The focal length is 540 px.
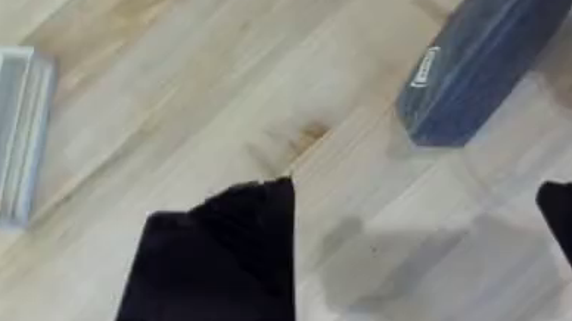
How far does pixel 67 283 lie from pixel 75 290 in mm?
13

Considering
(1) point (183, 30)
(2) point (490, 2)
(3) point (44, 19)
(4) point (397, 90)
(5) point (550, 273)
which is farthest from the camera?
(3) point (44, 19)

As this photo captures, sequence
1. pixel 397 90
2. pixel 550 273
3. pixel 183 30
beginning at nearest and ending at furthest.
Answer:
pixel 550 273 < pixel 397 90 < pixel 183 30

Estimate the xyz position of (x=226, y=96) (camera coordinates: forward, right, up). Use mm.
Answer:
(550, -61, 66)

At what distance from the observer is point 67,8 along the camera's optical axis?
2.006 ft

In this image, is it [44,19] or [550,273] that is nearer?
[550,273]

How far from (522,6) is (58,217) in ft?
1.58

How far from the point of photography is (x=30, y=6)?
2.042ft

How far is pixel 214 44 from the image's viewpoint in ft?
1.85

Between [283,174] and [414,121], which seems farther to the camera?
[283,174]

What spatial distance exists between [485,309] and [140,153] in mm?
363

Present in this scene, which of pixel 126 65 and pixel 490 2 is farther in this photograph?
pixel 126 65

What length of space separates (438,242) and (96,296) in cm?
33.6

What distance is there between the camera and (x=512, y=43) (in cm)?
41.7

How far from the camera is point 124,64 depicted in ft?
1.91

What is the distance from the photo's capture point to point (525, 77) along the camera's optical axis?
0.49 m

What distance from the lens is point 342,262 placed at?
1.623 ft

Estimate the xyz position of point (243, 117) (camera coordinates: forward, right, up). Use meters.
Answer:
(0.542, -0.042, 0.044)

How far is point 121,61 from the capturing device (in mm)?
584

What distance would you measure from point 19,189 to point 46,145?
0.176 ft

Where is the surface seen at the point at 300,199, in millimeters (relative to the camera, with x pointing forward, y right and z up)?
(514, 14, -37)

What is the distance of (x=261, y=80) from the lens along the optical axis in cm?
54.5

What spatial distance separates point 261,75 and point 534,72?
0.853ft
